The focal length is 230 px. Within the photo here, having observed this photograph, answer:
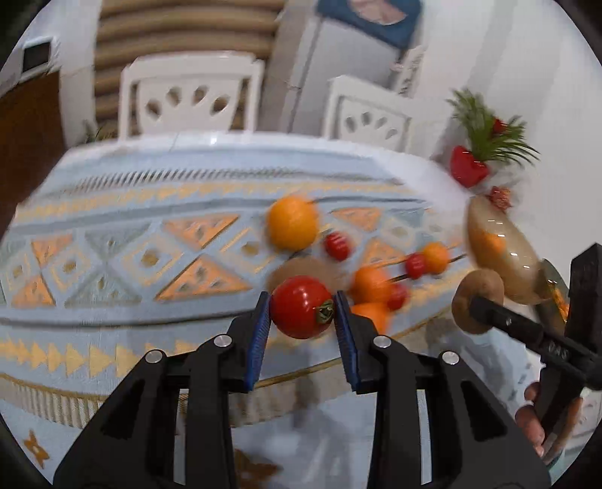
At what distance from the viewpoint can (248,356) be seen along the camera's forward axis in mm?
74

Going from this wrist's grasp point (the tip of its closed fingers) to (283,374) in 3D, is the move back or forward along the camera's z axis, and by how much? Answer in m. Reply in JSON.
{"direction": "forward", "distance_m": 0.022}

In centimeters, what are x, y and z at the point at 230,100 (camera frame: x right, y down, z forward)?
(-17.8, -35.7, 49.6)

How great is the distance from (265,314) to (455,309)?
0.17m

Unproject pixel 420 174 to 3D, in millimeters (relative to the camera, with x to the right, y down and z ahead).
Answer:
(325, -181, 555)

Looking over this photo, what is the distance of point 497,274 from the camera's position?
0.483 ft

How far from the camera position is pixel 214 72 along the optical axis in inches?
16.95

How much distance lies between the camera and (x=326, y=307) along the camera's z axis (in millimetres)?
111

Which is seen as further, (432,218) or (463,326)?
(432,218)

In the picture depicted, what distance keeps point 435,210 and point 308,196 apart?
0.864 feet

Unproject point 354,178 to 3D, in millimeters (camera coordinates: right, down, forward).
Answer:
(92, -108, 382)

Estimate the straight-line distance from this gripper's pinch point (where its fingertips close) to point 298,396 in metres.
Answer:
0.08

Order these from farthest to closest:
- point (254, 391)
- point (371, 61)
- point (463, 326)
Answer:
point (371, 61) → point (463, 326) → point (254, 391)

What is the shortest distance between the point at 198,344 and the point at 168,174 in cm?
22.6

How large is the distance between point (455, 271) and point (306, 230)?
0.787 ft

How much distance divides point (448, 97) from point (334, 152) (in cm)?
55.8

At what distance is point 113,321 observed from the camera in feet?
0.44

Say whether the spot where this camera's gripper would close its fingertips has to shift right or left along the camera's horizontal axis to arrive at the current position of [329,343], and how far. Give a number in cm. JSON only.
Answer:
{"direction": "right", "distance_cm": 2.4}

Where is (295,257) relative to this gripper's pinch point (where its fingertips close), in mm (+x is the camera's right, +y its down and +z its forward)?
(-5, -19, 104)

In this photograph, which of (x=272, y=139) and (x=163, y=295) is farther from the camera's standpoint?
(x=272, y=139)

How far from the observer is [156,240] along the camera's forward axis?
197 mm

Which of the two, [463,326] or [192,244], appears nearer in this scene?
[463,326]

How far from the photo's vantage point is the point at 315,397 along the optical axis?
14.4 cm

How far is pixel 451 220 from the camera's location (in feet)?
1.32

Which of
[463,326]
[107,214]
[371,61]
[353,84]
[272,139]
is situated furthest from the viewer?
[371,61]

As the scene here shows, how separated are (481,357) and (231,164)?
1.428ft

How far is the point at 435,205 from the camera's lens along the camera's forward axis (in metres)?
0.41
